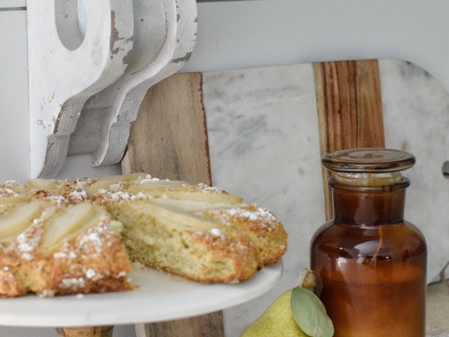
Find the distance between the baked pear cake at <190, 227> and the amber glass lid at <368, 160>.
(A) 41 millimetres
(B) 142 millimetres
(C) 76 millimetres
B
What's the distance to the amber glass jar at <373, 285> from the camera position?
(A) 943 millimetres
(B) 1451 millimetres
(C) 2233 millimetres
A
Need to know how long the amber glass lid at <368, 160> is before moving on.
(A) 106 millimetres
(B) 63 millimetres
B
